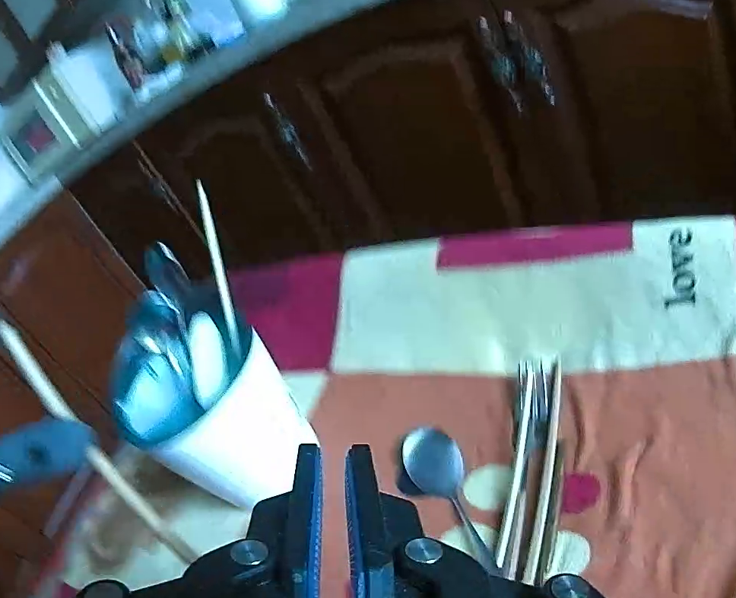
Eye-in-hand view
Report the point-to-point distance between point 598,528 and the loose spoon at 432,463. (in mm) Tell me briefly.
From point 598,528 to the loose spoon at 432,463 it is 121 millimetres.
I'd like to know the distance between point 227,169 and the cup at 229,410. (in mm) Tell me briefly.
The cup at 229,410 lies at a distance from point 227,169 of about 765 millimetres.
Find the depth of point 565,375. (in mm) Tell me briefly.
The distance between the lens and point 565,375 is 305 millimetres.
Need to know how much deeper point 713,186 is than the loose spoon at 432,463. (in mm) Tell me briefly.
The range offset of point 713,186 beyond the loose spoon at 432,463 is 281 millimetres.
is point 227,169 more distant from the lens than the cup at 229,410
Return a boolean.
true
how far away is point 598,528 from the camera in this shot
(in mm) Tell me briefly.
The range from the camera to point 598,528 is 219 millimetres.
